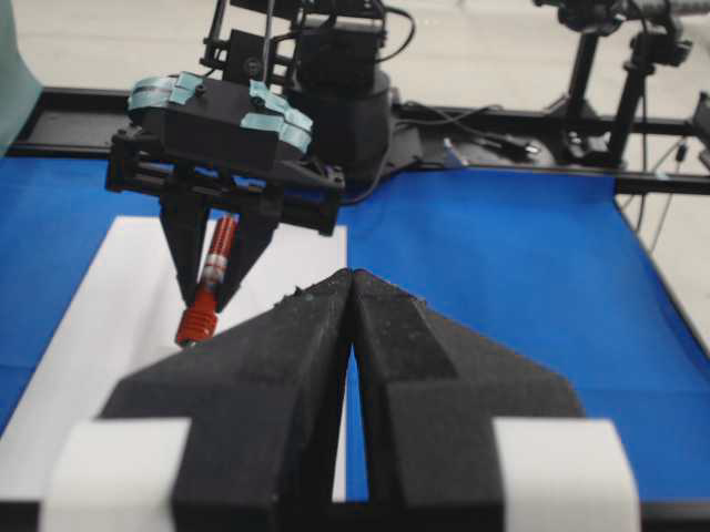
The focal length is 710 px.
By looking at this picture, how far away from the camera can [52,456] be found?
0.430 m

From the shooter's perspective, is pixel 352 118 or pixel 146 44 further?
pixel 146 44

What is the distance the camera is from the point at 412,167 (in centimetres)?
77.5

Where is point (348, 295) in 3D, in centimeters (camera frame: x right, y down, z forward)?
(0.1, 0.5, 10.6)

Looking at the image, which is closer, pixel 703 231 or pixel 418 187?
pixel 418 187

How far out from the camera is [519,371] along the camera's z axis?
0.062m

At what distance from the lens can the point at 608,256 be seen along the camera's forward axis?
0.658 m

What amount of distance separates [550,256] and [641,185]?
0.218 metres

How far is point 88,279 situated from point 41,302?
40 mm

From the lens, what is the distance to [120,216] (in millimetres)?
657

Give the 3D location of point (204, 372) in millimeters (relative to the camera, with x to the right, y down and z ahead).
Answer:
(-12, 10, 61)

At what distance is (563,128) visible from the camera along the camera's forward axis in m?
0.891

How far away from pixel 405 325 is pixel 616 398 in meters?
0.481

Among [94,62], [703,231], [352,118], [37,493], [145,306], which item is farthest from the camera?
[94,62]

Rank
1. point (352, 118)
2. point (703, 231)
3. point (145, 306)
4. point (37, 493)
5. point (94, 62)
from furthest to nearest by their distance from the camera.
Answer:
point (94, 62), point (703, 231), point (352, 118), point (145, 306), point (37, 493)

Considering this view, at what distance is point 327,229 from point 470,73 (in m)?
2.777

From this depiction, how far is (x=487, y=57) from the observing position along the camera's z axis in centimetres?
321.3

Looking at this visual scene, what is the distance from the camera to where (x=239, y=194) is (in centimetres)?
44.2

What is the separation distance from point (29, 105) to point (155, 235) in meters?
0.315

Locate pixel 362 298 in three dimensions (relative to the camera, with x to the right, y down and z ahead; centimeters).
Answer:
(0.3, 0.5, 9.5)

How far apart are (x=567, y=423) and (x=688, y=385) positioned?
1.768 ft

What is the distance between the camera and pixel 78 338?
52.0cm

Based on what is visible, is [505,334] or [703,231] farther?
[703,231]
